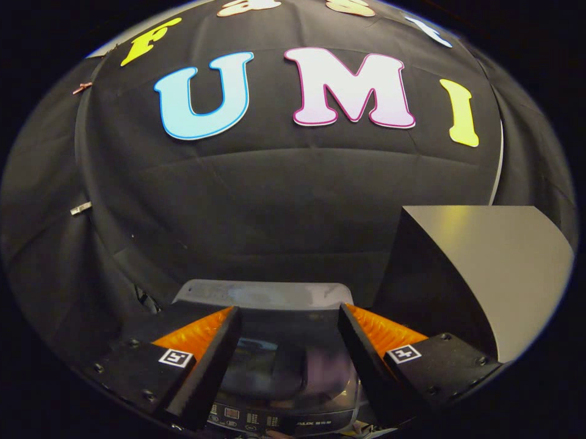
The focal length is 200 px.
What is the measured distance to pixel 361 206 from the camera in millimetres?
438

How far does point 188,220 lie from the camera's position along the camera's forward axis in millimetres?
468

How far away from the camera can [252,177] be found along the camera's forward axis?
0.415 m

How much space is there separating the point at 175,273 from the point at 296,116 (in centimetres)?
63.4

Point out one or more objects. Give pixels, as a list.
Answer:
- washing machine (285, 366)

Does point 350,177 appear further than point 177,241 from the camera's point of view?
No

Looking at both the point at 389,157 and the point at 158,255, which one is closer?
the point at 389,157

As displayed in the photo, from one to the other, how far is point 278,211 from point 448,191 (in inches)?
17.77

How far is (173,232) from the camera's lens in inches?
19.11

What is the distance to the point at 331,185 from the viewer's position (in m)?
0.419

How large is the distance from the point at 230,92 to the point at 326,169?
285 mm

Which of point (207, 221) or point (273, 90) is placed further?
point (207, 221)

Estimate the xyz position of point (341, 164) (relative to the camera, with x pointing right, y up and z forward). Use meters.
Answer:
(0.101, 0.133, 0.396)

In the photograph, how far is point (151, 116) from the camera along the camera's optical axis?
1.086 ft

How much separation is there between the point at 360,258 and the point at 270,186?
316 millimetres

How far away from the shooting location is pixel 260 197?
436mm

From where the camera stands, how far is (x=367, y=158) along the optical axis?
38.6 cm

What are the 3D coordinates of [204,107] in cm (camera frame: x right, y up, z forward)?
(-18.7, 28.2, 33.5)
